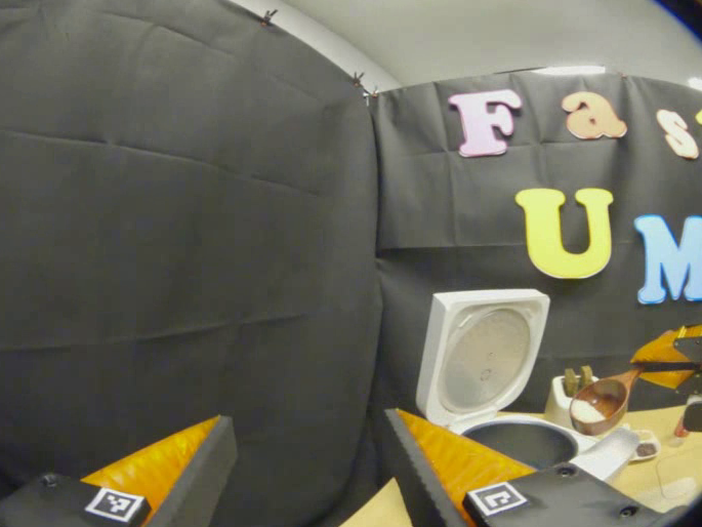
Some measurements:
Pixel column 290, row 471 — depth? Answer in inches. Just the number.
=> 30.8
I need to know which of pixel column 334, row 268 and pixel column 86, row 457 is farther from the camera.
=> pixel column 334, row 268
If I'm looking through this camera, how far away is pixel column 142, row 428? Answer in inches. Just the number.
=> 18.5
